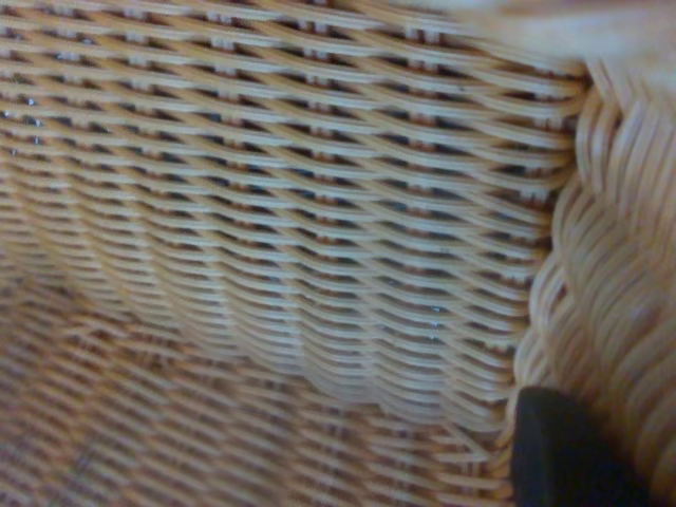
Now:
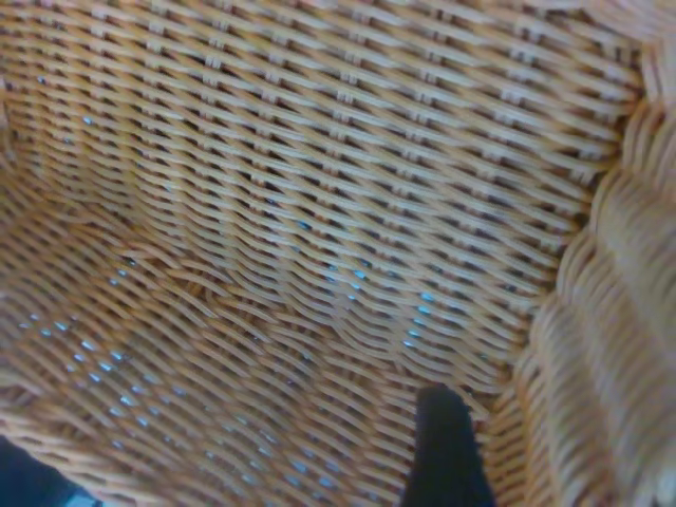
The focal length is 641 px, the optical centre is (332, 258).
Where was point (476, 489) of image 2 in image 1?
on the gripper
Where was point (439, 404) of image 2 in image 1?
on the gripper
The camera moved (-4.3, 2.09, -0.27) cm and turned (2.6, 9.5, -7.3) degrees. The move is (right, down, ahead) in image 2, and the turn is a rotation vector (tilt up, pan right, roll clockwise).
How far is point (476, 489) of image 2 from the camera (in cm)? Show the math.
Match in image 1: it moves with the camera, so can't triangulate
Depth by eye ≈ 8.8 cm
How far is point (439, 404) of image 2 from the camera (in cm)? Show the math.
Match in image 1: it moves with the camera, so can't triangulate
Depth by eye ≈ 11.4 cm
